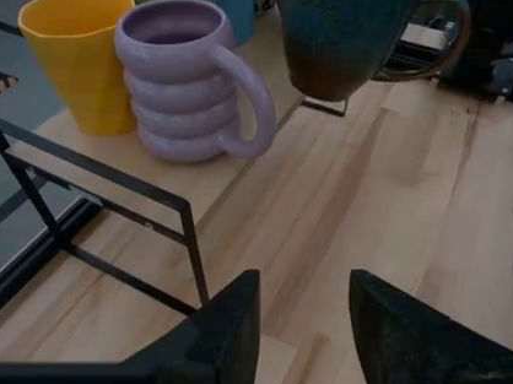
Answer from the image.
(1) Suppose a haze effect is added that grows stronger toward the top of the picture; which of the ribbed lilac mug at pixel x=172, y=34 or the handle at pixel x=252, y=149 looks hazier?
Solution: the ribbed lilac mug
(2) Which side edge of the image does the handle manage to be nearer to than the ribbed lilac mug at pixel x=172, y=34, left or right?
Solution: right
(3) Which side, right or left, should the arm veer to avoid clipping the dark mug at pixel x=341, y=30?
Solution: left
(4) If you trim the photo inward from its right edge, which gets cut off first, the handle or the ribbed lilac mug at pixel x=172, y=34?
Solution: the handle
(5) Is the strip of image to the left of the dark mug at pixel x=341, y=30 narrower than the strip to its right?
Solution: no
